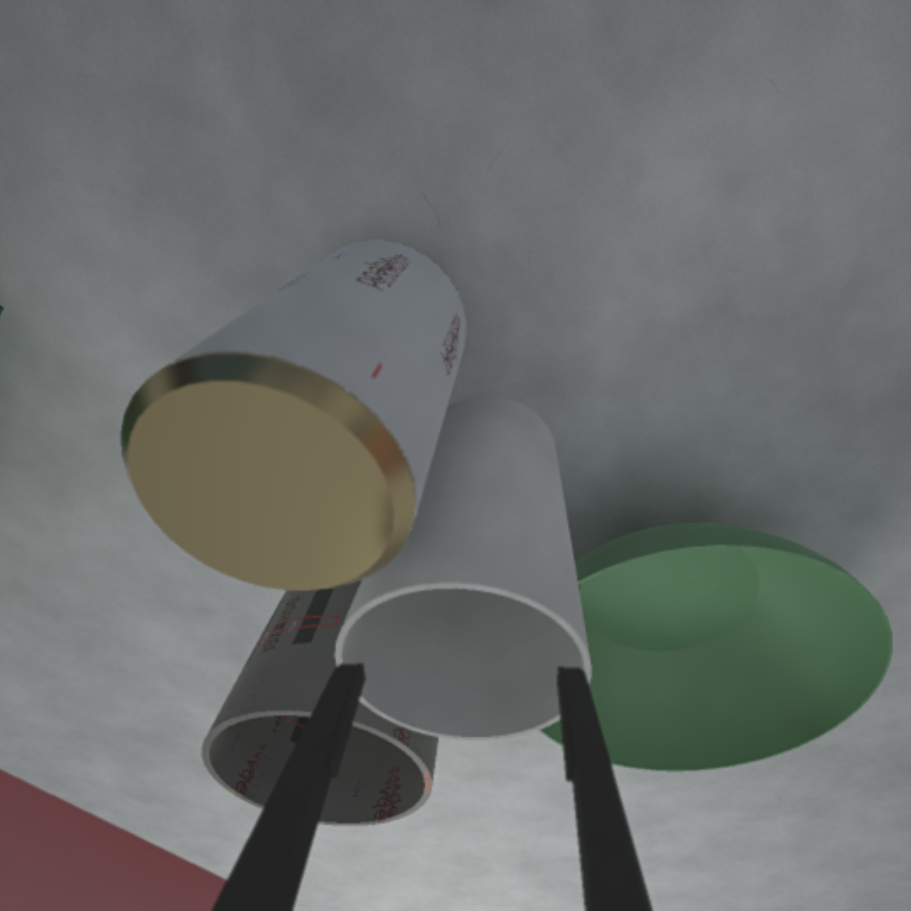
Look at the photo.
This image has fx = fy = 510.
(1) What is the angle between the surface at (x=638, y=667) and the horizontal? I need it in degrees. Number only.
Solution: 42
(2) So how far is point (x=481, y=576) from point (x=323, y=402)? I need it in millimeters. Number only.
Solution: 62
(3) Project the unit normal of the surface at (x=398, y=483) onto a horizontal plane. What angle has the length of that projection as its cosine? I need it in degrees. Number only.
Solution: 45
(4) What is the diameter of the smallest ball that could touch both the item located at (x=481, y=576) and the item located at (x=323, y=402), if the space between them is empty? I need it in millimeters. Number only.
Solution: 7
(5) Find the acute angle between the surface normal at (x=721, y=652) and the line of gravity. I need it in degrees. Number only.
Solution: 42
